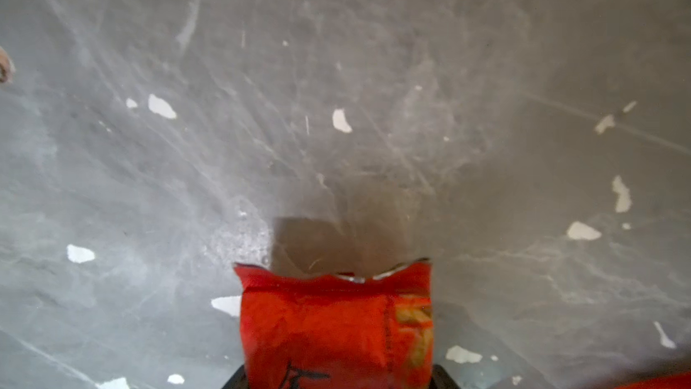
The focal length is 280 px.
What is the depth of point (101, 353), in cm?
11.4
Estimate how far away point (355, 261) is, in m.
0.10
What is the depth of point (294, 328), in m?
0.07
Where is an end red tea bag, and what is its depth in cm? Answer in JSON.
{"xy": [356, 378], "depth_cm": 7.4}
